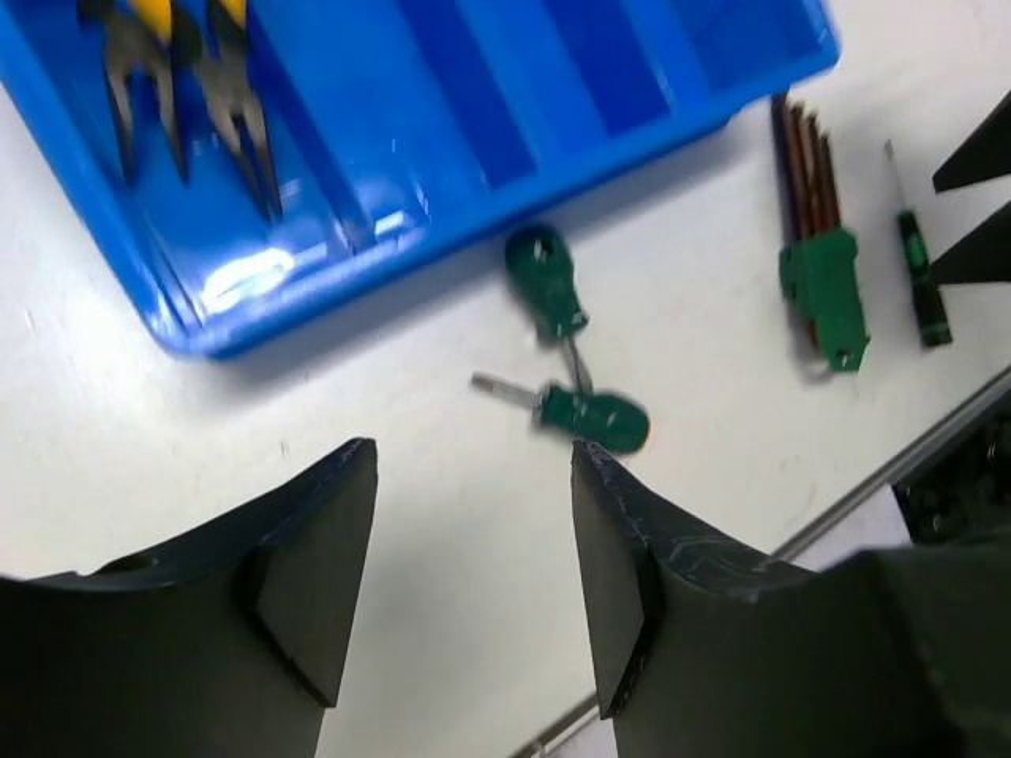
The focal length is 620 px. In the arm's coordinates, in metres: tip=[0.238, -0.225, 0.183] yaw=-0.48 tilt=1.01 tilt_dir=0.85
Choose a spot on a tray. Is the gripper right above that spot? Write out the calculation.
Tray: at (430, 122)
Spot straight below the gripper: (366, 444)
Error right in the picture ≈ 0.029 m
Error up in the picture ≈ 0.168 m
Picture right, in the arm's axes = (cos(yaw), sin(yaw)) = (cos(-0.48), sin(-0.48)) = (0.887, -0.462)
Picture up, in the arm's axes = (-sin(yaw), cos(yaw)) = (0.462, 0.887)
Move = error right × picture right + error up × picture up = 0.029 × (0.887, -0.462) + 0.168 × (0.462, 0.887) = (0.103, 0.136) m
Target = tip + move = (0.238, -0.225) + (0.103, 0.136) = (0.341, -0.089) m
Length of the move = √(0.103² + 0.136²) = 0.171 m
Lined up (within 0.02 m)? 0.171 ≥ 0.02, so no
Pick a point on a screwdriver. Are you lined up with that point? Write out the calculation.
Screwdriver: at (612, 422)
Spot straight below the gripper: (366, 444)
Error right in the picture ≈ 0.123 m
Error up in the picture ≈ 0.011 m
Picture right, in the arm's axes = (cos(yaw), sin(yaw)) = (cos(-0.48), sin(-0.48)) = (0.887, -0.462)
Picture up, in the arm's axes = (-sin(yaw), cos(yaw)) = (0.462, 0.887)
Move = error right × picture right + error up × picture up = 0.123 × (0.887, -0.462) + 0.011 × (0.462, 0.887) = (0.114, -0.047) m
Target = tip + move = (0.238, -0.225) + (0.114, -0.047) = (0.352, -0.272) m
Length of the move = √(0.114² + (-0.047)²) = 0.123 m
Lined up (within 0.02 m)? 0.123 ≥ 0.02, so no
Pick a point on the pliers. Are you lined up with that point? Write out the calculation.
Pliers: at (135, 48)
Spot straight below the gripper: (366, 444)
Error right in the picture ≈ -0.101 m
Error up in the picture ≈ 0.157 m
Picture right, in the arm's axes = (cos(yaw), sin(yaw)) = (cos(-0.48), sin(-0.48)) = (0.887, -0.462)
Picture up, in the arm's axes = (-sin(yaw), cos(yaw)) = (0.462, 0.887)
Move = error right × picture right + error up × picture up = -0.101 × (0.887, -0.462) + 0.157 × (0.462, 0.887) = (-0.017, 0.186) m
Target = tip + move = (0.238, -0.225) + (-0.017, 0.186) = (0.221, -0.039) m
Length of the move = √((-0.017)² + 0.186²) = 0.187 m
Lined up (within 0.02 m)? 0.187 ≥ 0.02, so no
